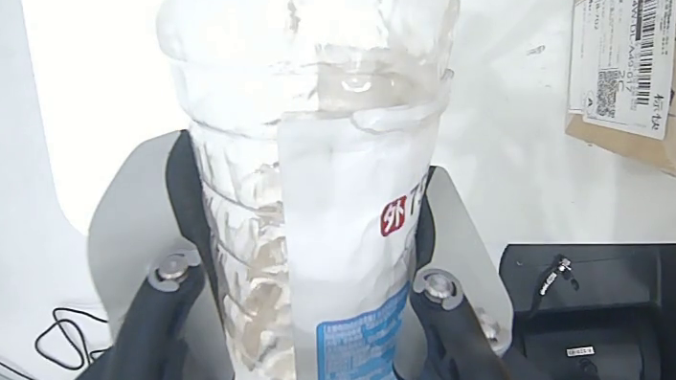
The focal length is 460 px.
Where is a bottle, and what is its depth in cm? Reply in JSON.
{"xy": [305, 34], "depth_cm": 7.9}
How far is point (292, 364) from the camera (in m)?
0.114
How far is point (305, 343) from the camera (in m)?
0.110
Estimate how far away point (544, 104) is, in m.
0.337
